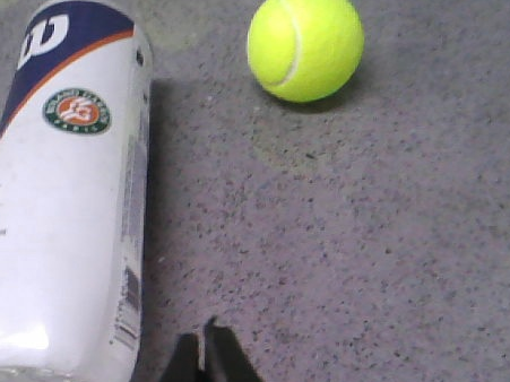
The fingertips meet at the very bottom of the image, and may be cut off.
### What side-to-side motion aligns the claw with the can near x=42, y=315 (millimeters)? Roughly is fine. Format: JSON Use signs: + is right.
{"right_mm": -51}

### the move, not forward, that aims the claw at the ball near x=305, y=38 (millimeters)? Roughly is fine. Format: JSON Count right and up as positive.
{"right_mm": 56, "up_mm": 58}

### 100 millimeters forward along the gripper axis — would that still leave it short of the can? Format: JSON
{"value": false}

### remaining gripper advance to the ball near x=305, y=38 (millimeters)? Roughly is fine. Format: JSON
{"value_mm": 209}

